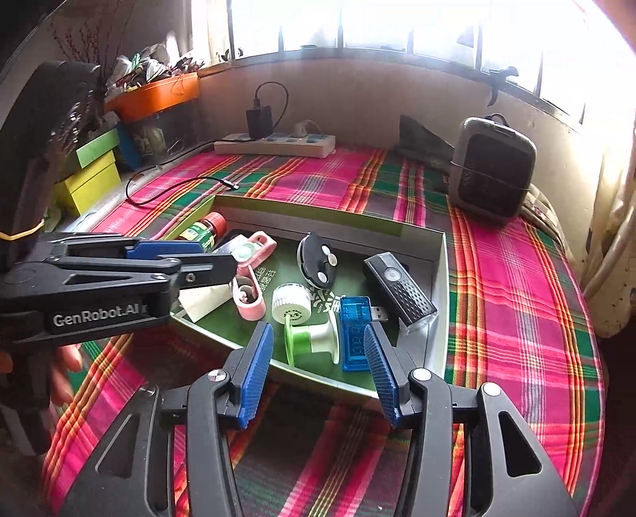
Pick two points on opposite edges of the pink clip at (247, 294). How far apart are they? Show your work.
Physical size: about 2.2 cm
Edge pixels: (233, 300), (260, 289)
Size in the image = sqrt((260 - 233)^2 + (300 - 289)^2) = 29 px
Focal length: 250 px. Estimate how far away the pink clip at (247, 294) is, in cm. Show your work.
Depth = focal length * physical size / size in the image = 250 * 2.2 / 29 = 19.0 cm
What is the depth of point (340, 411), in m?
0.132
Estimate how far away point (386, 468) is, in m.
0.103
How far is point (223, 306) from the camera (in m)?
0.187
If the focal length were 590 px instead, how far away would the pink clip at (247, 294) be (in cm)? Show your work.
Depth = focal length * physical size / size in the image = 590 * 2.2 / 29 = 44.8 cm
